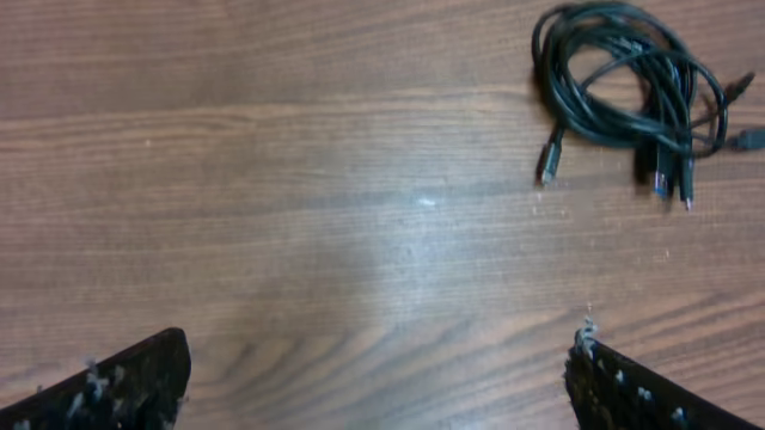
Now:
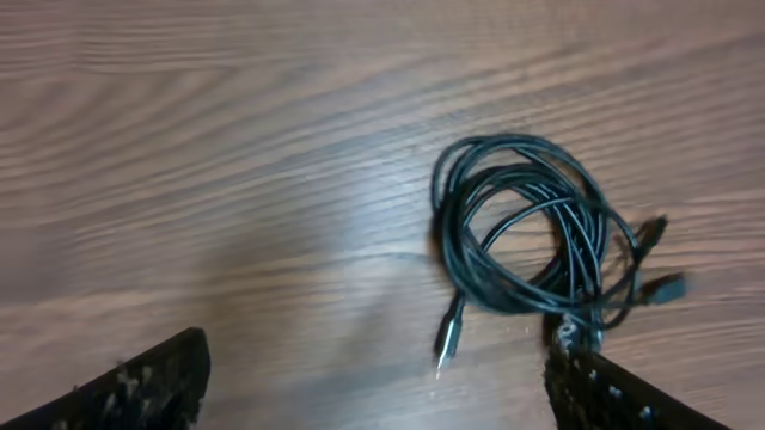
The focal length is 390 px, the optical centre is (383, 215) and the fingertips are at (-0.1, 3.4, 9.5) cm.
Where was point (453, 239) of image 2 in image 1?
[557, 75]
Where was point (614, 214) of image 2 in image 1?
[701, 66]
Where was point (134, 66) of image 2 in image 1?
out of view
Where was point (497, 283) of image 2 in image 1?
[598, 111]
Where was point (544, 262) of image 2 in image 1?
[634, 109]
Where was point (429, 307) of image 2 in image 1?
[531, 138]
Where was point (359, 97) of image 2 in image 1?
out of view
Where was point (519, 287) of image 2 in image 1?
[617, 113]
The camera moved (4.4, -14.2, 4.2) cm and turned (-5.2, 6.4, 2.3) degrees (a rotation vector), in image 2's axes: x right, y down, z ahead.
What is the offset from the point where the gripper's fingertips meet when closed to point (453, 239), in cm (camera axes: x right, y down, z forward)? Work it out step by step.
Match in image 1: (557, 75)
Lens distortion: small
Without the rotation = (557, 75) rotated by (5.2, -6.4, -2.3) degrees = (506, 34)
Parallax in y = 34 - 239 = -205 px
Pixels from centre = 34 - 215 = -181 px
Depth = (focal length × move down - pixels from centre × move ahead) / parallax = (390 × (-14.2) - (-181) × 4.2) / (-205) = (-5538 - (-760.2)) / (-205) = -4777.8 / (-205) = 23.3 cm
Right of the camera = (x - centre x) × depth / focal length = (453 - 383) × 23.3 / 390 = 4.2 cm
Down from the camera = (y - centre y) × depth / focal length = (239 - 215) × 23.3 / 390 = 1.4 cm
From the fingertips = (right, down, depth) - fingertips = (4.2, 1.4, 23.3) - (-0.1, 3.4, 9.5) = (4.3, -2.0, 13.8) cm
Would the fingertips close on that exact spot? no
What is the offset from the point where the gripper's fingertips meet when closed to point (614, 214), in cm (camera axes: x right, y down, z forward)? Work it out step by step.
Match in image 1: (701, 66)
Lens distortion: small
Without the rotation = (701, 66) rotated by (5.2, -6.4, -2.3) degrees = (638, 26)
Parallax in y = 26 - 214 = -188 px
Pixels from centre = 26 - 215 = -189 px
Depth = (focal length × move down - pixels from centre × move ahead) / parallax = (390 × (-14.2) - (-189) × 4.2) / (-188) = (-5538 - (-793.8)) / (-188) = -4744.2 / (-188) = 25.2 cm
Right of the camera ≈ 15.1 cm
Down from the camera ≈ -0.1 cm
From the fingertips = (right, down, depth) - fingertips = (15.1, -0.1, 25.2) - (-0.1, 3.4, 9.5) = (15.2, -3.5, 15.7) cm
Would the fingertips close on that exact spot? no
